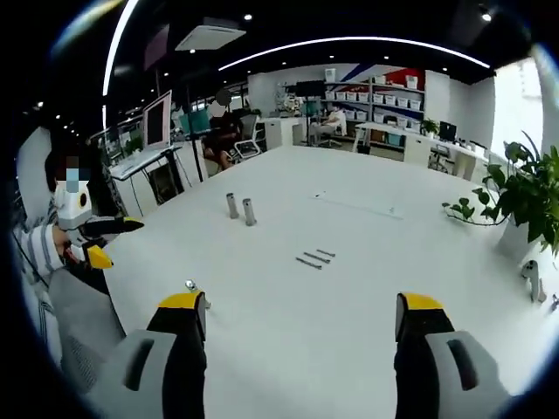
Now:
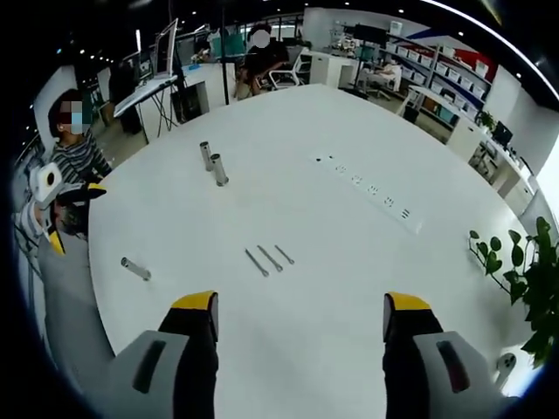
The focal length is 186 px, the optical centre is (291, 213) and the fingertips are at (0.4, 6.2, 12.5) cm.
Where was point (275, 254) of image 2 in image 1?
[320, 254]
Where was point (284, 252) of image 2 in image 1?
[324, 252]
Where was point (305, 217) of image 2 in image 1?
[326, 229]
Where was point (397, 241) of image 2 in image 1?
[393, 225]
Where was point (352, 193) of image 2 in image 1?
[349, 209]
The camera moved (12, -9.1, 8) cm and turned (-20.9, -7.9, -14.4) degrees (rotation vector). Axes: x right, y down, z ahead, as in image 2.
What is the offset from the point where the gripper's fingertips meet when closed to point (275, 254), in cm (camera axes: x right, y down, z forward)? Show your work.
Match in image 1: (320, 254)
Lens distortion: small
With the camera's turn undone = (320, 254) rotated by (20.9, 7.9, 14.4) degrees = (343, 195)
Shift in x = 343 - 275 = 68 px
Pixels from centre = 343 - 291 = 52 px
Depth = (focal length * move right - pixels from centre * move ahead) / shift = (186 * 12 - 52 * 8) / 68 = (2232 - 416) / 68 = 1816 / 68 = 26.7 cm
Right of the camera ~ -2.4 cm
Down from the camera ~ 6.0 cm
Offset = (right, down, depth) - fingertips = (-2.4, 6.0, 26.7) - (0.4, 6.2, 12.5) = (-2.8, -0.2, 14.2) cm
Is that point where the fingertips would close? no
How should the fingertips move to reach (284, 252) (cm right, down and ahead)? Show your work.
Match in image 1: (324, 252)
Lens distortion: small
With the camera's turn undone = (324, 252) rotated by (20.9, 7.9, 14.4) degrees = (348, 195)
Shift in x = 348 - 284 = 64 px
Pixels from centre = 348 - 291 = 57 px
Depth = (focal length * move right - pixels from centre * move ahead) / shift = (186 * 12 - 57 * 8) / 64 = (2232 - 456) / 64 = 1776 / 64 = 27.8 cm
Right of the camera ~ -1.2 cm
Down from the camera ~ 5.9 cm
Offset = (right, down, depth) - fingertips = (-1.2, 5.9, 27.8) - (0.4, 6.2, 12.5) = (-1.6, -0.3, 15.3) cm
Is that point where the fingertips would close? no
